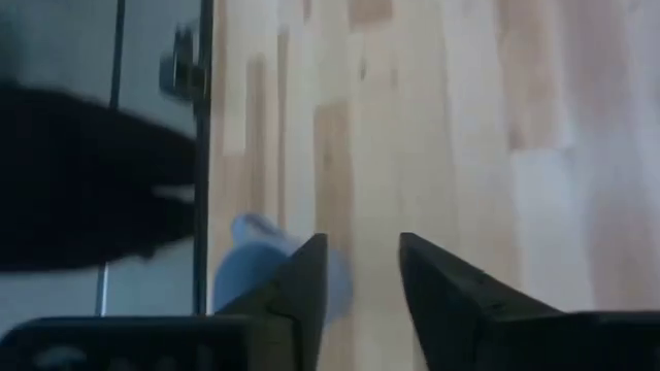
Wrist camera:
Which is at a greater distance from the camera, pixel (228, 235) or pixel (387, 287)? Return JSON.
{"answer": "pixel (228, 235)"}
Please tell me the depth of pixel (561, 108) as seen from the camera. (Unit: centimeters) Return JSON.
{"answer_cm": 25.9}
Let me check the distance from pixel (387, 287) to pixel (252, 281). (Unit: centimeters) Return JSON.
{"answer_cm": 11.8}
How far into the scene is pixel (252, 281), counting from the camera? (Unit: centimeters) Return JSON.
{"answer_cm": 27.0}
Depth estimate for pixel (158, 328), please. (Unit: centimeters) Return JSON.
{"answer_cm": 3.5}
